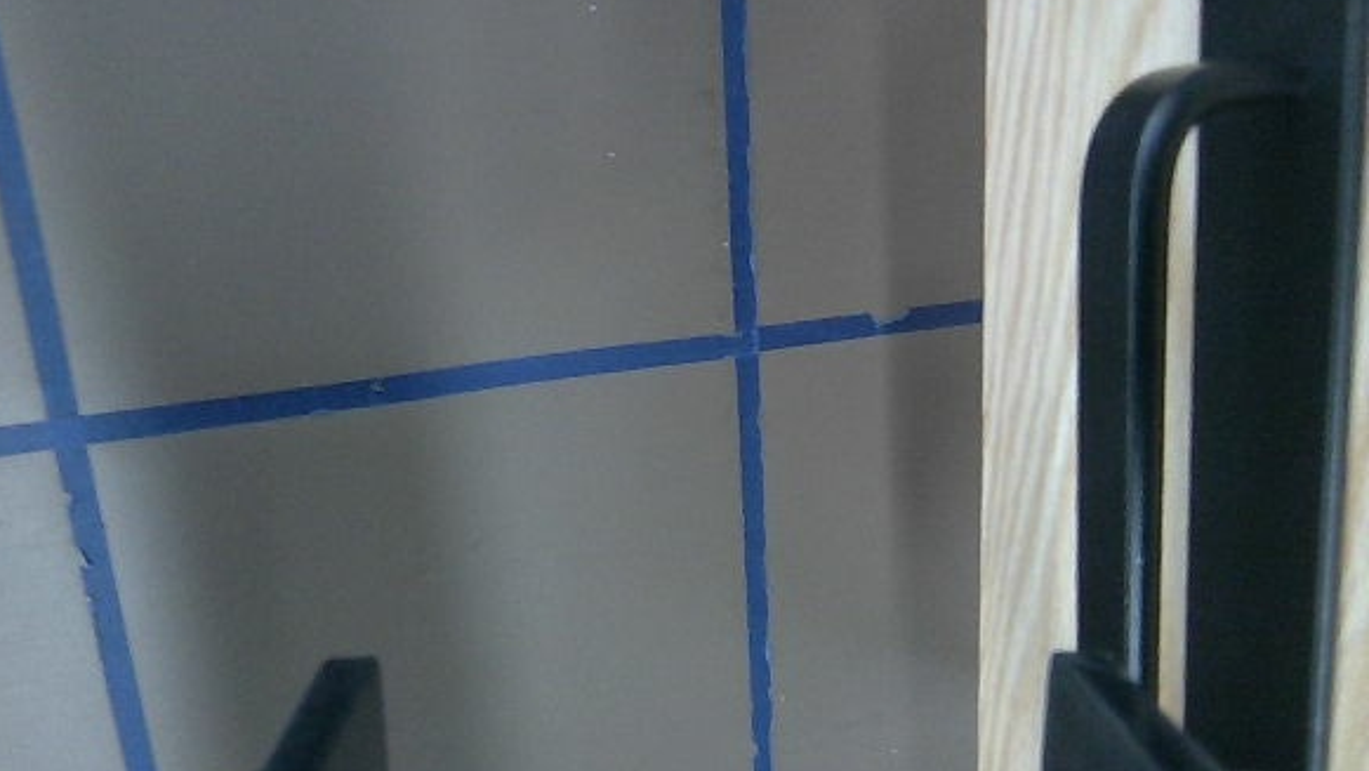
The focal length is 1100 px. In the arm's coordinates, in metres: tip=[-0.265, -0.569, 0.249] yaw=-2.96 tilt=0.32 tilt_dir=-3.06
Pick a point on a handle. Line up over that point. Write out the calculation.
Handle: pixel (1250, 439)
Going straight down, the gripper lands at: (463, 363)
Gap right in the image ≈ 0.110 m
Gap up in the image ≈ 0.022 m (measured in the arm's xy plane; from this camera angle, the point appears below the landing spot)
Image right, in the arm's axes = (cos(yaw), sin(yaw)) = (cos(-2.96), sin(-2.96)) = (-0.984, -0.181)
Image up, in the arm's axes = (-sin(yaw), cos(yaw)) = (0.181, -0.984)
Move = gap right × image right + gap up × image up = 0.110 × (-0.984, -0.181) + 0.022 × (0.181, -0.984) = (-0.104, -0.042) m
New position = tip + move = (-0.265, -0.569) + (-0.104, -0.042) = (-0.369, -0.611) m
Distance to move = √((-0.104)² + (-0.042)²) = 0.112 m
Lined up before the move (within 0.02 m)? 0.112 ≥ 0.02, so no
